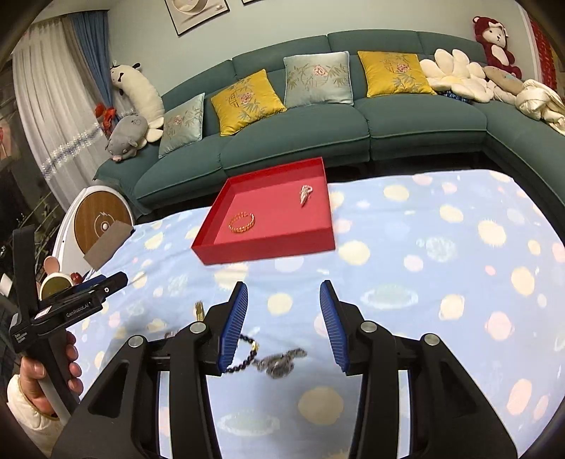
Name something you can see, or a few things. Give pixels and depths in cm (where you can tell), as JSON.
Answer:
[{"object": "gold bracelet", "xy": [241, 222]}, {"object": "dark bead bracelet", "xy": [249, 359]}, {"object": "red tray", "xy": [264, 253], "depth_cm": 34.1}]

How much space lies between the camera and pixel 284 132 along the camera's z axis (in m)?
0.914

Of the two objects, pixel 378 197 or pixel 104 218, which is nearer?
pixel 378 197

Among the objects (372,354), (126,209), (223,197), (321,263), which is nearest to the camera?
(372,354)

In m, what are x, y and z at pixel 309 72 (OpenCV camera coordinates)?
(0.153, -0.914, 1.021)

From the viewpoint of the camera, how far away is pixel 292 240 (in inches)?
12.38

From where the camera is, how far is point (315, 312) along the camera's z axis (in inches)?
10.15

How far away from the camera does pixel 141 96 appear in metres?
1.345

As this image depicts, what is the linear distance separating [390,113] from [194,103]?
4.084 feet

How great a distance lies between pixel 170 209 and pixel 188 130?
618 millimetres

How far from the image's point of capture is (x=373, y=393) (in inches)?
1.75

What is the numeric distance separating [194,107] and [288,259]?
1.411m

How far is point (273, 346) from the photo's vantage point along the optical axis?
23.7 centimetres

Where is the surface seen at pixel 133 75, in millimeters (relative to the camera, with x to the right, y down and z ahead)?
(-1339, -1378, 1228)

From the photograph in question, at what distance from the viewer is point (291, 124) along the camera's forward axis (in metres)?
0.950

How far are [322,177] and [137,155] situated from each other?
1.401m

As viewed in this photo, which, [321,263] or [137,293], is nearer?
[321,263]

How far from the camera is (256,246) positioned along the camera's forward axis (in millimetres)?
331
